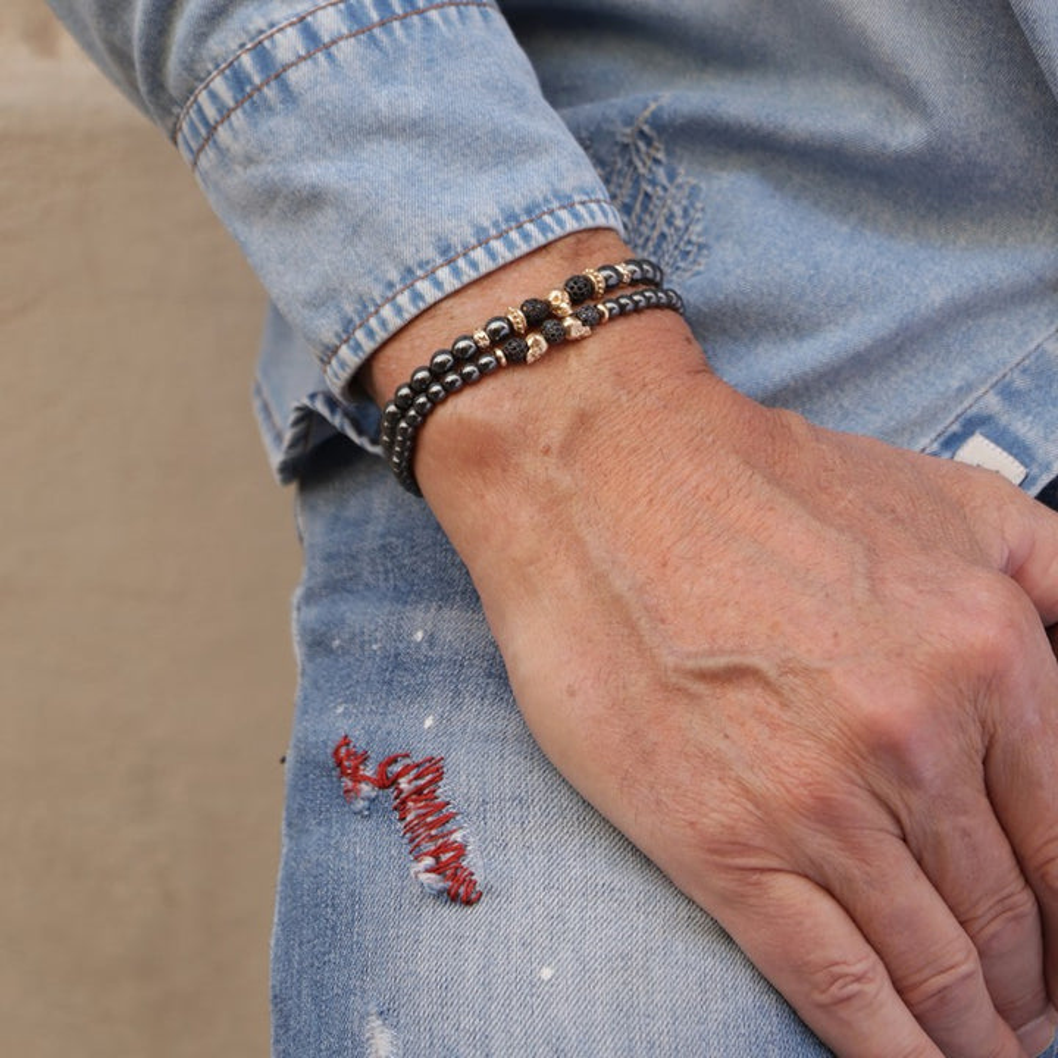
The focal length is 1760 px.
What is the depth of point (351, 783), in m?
0.373
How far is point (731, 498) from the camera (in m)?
0.341
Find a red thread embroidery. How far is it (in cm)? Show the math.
Location: (413, 814)
Endpoints: (347, 735), (479, 898)
Apparent size = √((479 − 347)² + (898 − 735)²) = 210 px
Actual size ≈ 4.3 cm
Distance = focal length × actual size / apparent size = 1760 × 4.3 / 210 = 36.0 cm
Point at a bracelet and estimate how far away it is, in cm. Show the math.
Location: (516, 347)
Endpoints: (381, 438), (654, 265)
Apparent size = √((654 − 381)² + (438 − 265)²) = 323 px
Actual size ≈ 6.4 cm
Distance = focal length × actual size / apparent size = 1760 × 6.4 / 323 = 34.9 cm
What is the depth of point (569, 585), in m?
0.344
